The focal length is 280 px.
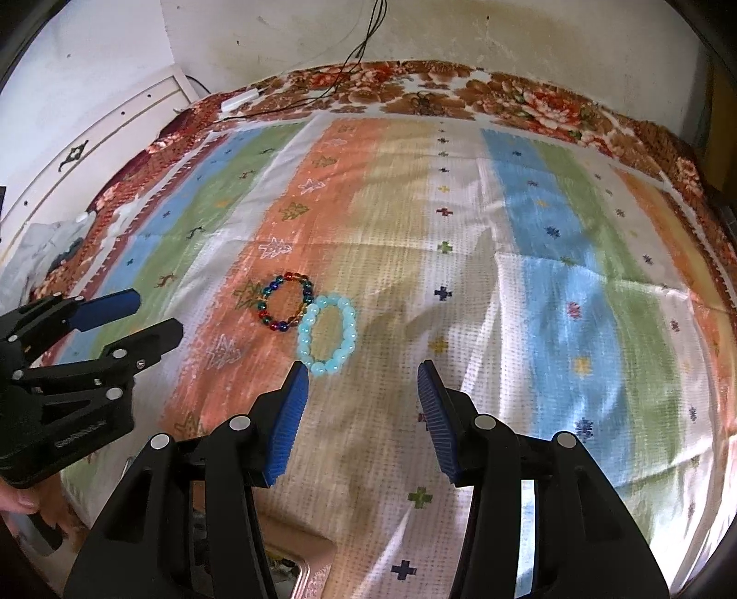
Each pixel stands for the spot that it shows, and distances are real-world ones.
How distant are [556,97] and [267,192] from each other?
808mm

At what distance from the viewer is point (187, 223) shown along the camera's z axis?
1.193ft

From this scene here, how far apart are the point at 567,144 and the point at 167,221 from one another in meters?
0.842

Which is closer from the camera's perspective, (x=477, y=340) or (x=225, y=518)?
(x=225, y=518)

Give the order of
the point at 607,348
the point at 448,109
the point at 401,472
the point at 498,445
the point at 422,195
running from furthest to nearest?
the point at 448,109
the point at 422,195
the point at 607,348
the point at 401,472
the point at 498,445

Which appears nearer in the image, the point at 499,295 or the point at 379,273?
the point at 499,295

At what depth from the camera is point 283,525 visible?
5.79 inches

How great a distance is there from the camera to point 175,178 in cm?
48.6

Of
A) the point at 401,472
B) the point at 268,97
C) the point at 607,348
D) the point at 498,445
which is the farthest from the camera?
the point at 268,97

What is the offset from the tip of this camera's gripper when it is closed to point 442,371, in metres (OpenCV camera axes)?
(0.057, 0.017, 0.080)

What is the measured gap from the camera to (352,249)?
0.295 meters

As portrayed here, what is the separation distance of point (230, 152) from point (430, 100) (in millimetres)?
502

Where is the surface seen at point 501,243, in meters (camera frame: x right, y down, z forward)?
(0.144, -0.062, 0.277)

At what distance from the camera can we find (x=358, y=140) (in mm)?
456

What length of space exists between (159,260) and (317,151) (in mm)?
319

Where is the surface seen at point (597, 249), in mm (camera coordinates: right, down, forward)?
(291, -66, 266)

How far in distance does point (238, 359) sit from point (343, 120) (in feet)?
1.787

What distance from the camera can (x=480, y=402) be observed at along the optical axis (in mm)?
189

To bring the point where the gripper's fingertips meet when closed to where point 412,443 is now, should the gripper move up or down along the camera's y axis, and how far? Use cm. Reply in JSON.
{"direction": "down", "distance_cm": 6.3}

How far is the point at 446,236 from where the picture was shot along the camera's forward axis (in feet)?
0.956

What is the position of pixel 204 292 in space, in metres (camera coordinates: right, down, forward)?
(-0.182, -0.010, 0.278)

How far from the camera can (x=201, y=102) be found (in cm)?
74.1

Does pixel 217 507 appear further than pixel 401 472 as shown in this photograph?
No

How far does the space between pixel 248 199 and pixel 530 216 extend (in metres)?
0.399

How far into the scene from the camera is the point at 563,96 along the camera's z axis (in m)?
0.503

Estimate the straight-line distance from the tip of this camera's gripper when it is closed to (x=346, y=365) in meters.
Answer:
0.097

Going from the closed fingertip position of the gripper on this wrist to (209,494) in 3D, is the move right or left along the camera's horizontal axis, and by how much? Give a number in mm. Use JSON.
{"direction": "left", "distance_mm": 38}
